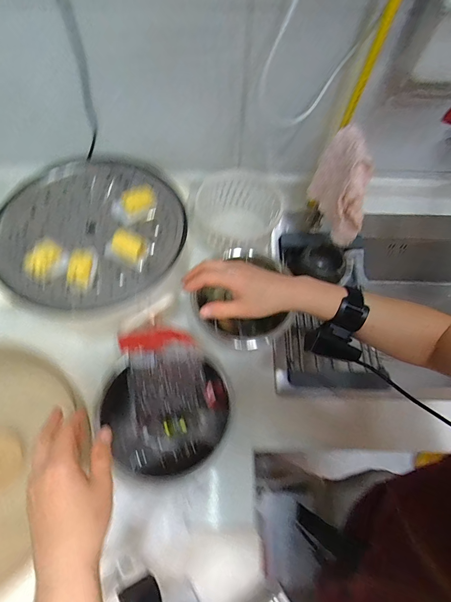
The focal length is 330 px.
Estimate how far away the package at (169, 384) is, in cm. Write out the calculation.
Opposite edges: (156, 327), (178, 441)
Real size ≈ 20.6 cm
Size in pixels = √((178 − 156)² + (441 − 327)²) = 116 px
Depth = focal length × real size ÷ size in pixels = 330 × 20.6 ÷ 116 = 58.6 cm
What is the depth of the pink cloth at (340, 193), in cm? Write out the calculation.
Opposite edges: (356, 126), (333, 243)
Real size ≈ 23.6 cm
Size in pixels = √((356 − 333)² + (243 − 126)²) = 119 px
Depth = focal length × real size ÷ size in pixels = 330 × 23.6 ÷ 119 = 65.4 cm
